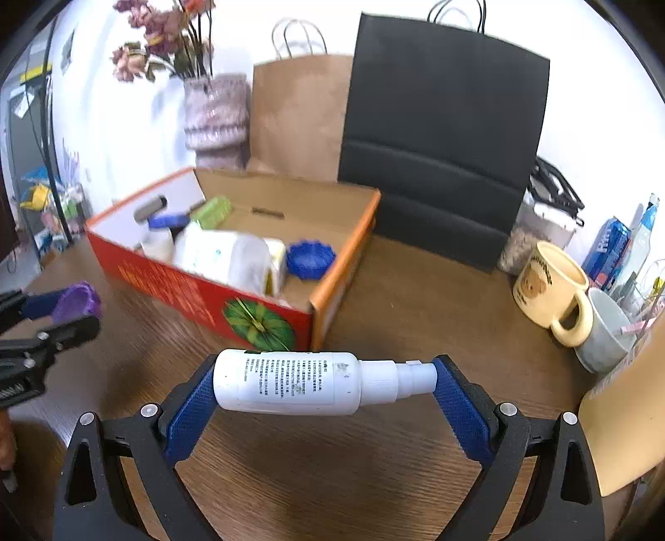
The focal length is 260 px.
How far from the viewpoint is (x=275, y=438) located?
0.464ft

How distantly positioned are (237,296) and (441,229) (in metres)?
0.271

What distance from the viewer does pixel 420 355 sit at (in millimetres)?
203

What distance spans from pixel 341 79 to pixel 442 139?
0.177 metres

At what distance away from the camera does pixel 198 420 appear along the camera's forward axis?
0.075 meters

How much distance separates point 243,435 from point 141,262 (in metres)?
0.161

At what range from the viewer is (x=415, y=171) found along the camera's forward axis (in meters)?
0.284

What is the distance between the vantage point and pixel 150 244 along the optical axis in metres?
0.271

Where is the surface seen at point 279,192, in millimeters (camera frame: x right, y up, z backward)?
(-71, 128, -344)

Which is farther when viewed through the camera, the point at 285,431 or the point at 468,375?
the point at 468,375

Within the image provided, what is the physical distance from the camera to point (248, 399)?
3.47 inches

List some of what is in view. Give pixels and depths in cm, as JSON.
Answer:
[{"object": "blue lid", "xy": [309, 259], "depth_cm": 25.8}, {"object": "white spray bottle", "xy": [290, 380], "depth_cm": 9.1}]

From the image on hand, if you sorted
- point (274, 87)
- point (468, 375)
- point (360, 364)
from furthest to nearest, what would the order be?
1. point (274, 87)
2. point (468, 375)
3. point (360, 364)

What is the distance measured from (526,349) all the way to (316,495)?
0.808 feet

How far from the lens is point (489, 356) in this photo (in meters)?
0.202

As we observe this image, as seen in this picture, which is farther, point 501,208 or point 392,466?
point 501,208

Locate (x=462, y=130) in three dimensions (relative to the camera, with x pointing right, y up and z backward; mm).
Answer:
(156, 178, -231)

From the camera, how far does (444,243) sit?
1.041ft
